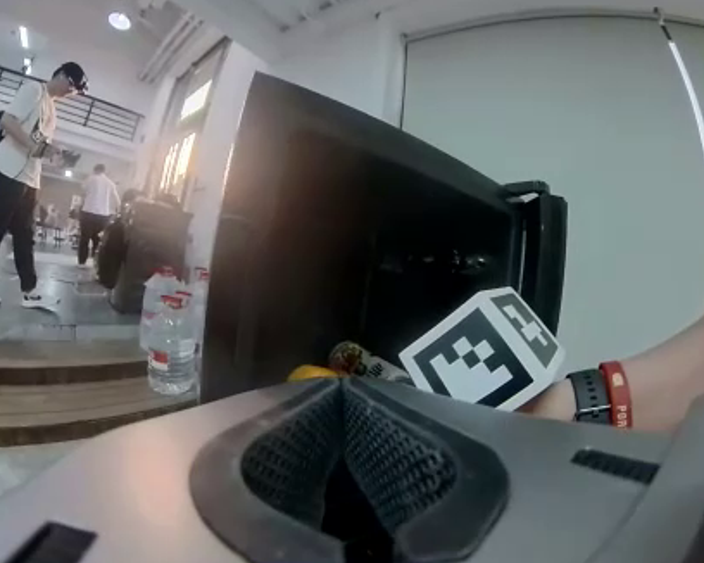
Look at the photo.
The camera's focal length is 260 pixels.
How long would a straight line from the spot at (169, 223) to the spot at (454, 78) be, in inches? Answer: ~94.7 inches
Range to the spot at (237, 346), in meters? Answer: It's about 0.182 meters away.
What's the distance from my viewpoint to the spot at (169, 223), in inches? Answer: 71.6 inches from the camera.
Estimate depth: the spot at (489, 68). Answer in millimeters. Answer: About 1275 millimeters from the camera.
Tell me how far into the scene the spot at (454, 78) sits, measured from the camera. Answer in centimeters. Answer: Estimated at 139.3 centimeters.
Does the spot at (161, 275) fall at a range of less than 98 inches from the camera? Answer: Yes.
